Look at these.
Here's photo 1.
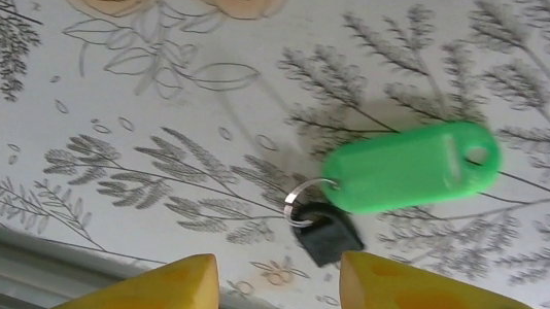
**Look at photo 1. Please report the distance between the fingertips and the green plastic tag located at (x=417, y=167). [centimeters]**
4.7 centimeters

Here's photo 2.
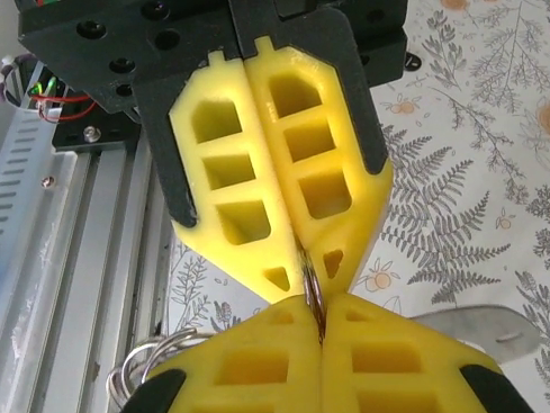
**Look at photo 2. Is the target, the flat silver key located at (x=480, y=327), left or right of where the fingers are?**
right

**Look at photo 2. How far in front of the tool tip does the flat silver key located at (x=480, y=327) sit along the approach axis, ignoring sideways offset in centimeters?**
13.1 centimeters

